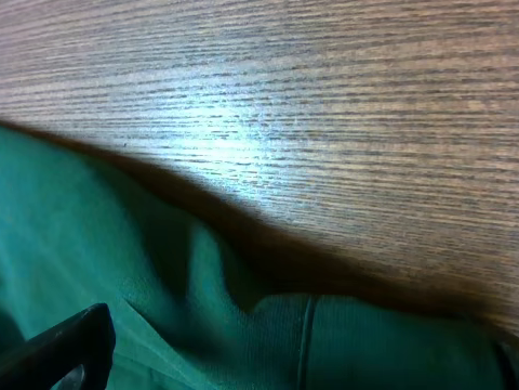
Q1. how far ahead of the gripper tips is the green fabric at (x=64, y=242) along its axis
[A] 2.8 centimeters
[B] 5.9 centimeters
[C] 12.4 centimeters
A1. B

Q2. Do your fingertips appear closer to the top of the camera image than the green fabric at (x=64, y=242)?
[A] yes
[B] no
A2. B

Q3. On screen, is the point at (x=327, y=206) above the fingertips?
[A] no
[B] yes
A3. B

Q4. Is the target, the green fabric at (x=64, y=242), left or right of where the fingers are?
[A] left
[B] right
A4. A

